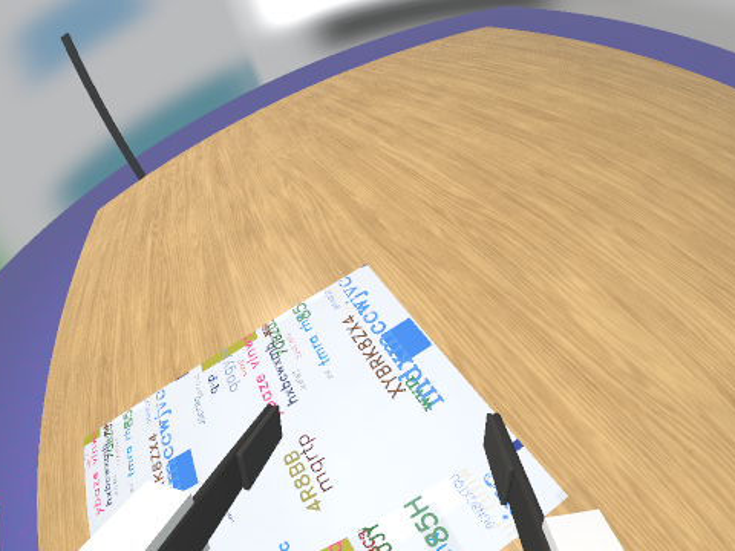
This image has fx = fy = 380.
Which is the more faraway one, pixel (385, 143) or pixel (52, 335)?
A: pixel (385, 143)
B: pixel (52, 335)
B
I'd like to know the distance between pixel (69, 467) and pixel (385, 143).
A: 47.2 cm
B: 88.5 cm
A
In the actual world, pixel (34, 331) is how far from pixel (331, 485)?
A: 141.6 cm
B: 270.8 cm
B
How far away from the viewer does pixel (426, 351) sit?
A: 21.9 cm
B: 33.6 cm
A
Give me the depth of pixel (584, 52).
A: 28.5 cm
B: 15.5 cm
C: 96.1 cm
D: 52.3 cm
D
Which one is more distant from the lens: pixel (69, 467) or pixel (34, 331)?
A: pixel (69, 467)
B: pixel (34, 331)
B
Give me the direct distance from pixel (52, 335) to pixel (426, 351).
A: 236.8 cm
B: 933.6 cm
C: 470.2 cm
A
Give me the depth of pixel (331, 485).
A: 3.9 cm
B: 8.3 cm
C: 38.0 cm
D: 17.8 cm
D
